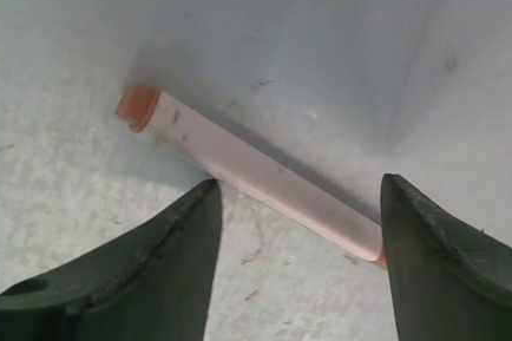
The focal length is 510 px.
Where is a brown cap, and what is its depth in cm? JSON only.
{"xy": [136, 109], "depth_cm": 12.9}
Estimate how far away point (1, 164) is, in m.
0.133
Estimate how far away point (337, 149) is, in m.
0.153
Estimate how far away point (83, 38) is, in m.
0.121
